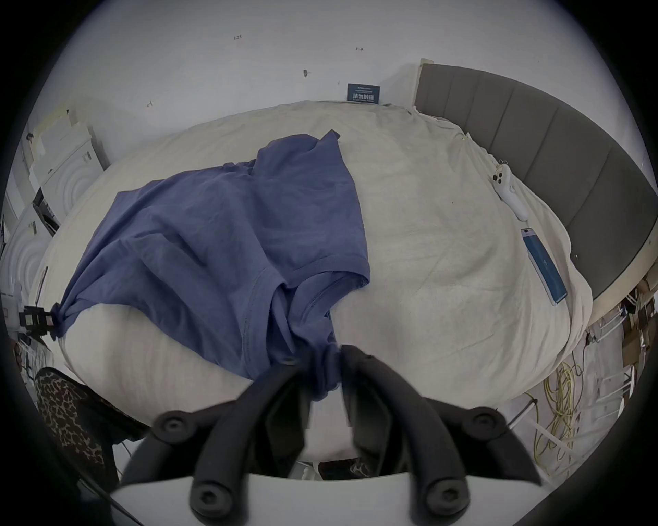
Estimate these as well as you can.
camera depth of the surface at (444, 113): 21.0 in
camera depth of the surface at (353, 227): 8.6 in
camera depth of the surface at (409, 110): 25.2 in
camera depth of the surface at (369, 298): 7.3 in
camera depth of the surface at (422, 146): 14.8 in
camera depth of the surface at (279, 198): 9.9 in
